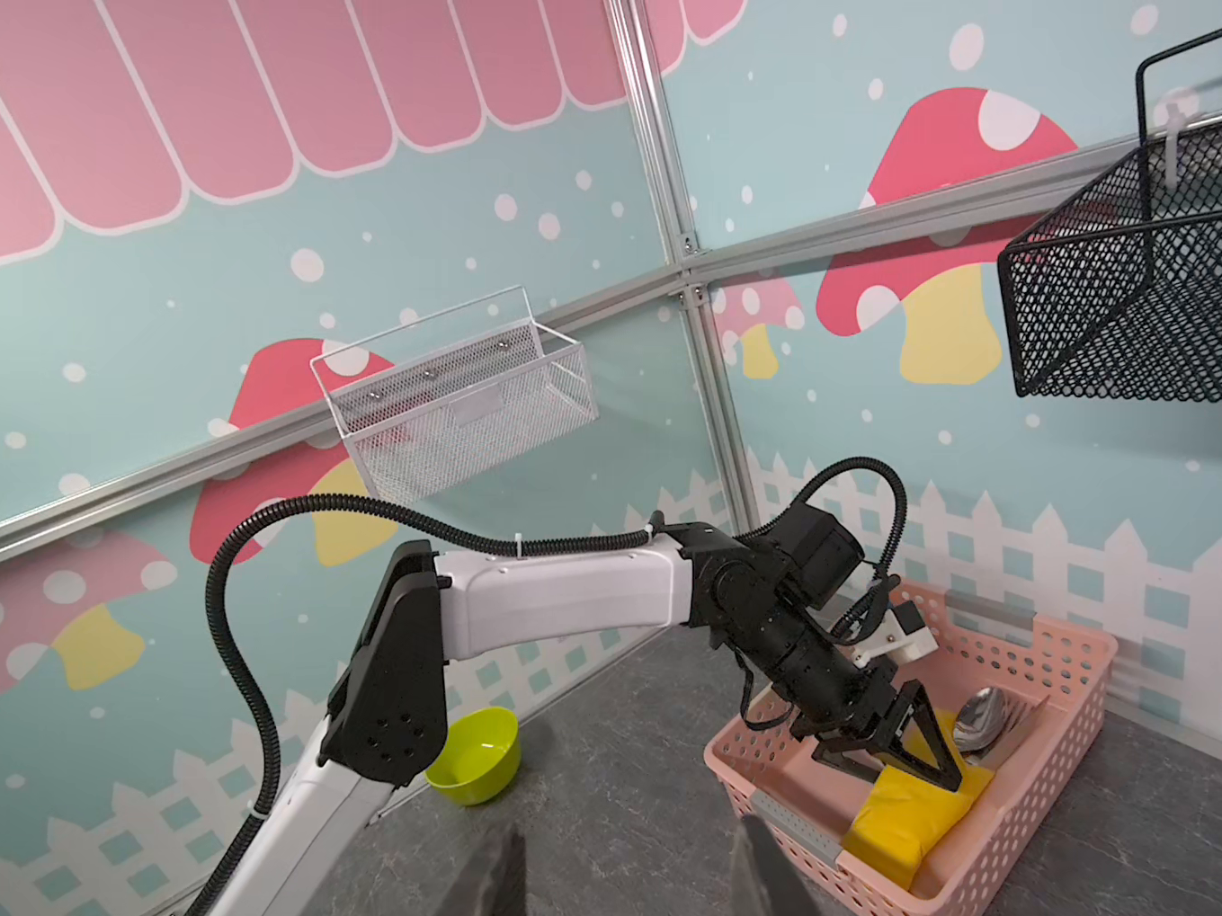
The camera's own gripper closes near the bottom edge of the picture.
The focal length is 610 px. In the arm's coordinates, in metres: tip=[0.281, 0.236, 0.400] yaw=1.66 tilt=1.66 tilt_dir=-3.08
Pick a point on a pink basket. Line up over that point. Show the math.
Pink basket: at (999, 829)
Spot straight below the gripper: below the image
Offset right in the image ~ 0.174 m
Offset up in the image ~ 0.231 m
Image right, in the arm's axes = (cos(yaw), sin(yaw)) = (cos(1.66), sin(1.66)) = (-0.089, 0.996)
Image up, in the arm's axes = (-sin(yaw), cos(yaw)) = (-0.996, -0.089)
Move = offset right * image right + offset up * image up = 0.174 * (-0.089, 0.996) + 0.231 * (-0.996, -0.089) = (-0.246, 0.153) m
New position = tip + move = (0.281, 0.236) + (-0.246, 0.153) = (0.035, 0.389) m
Length of the move = sqrt((-0.246)**2 + 0.153**2) = 0.290 m
Lined up before moving (within 0.02 m)? 0.290 >= 0.02, so no
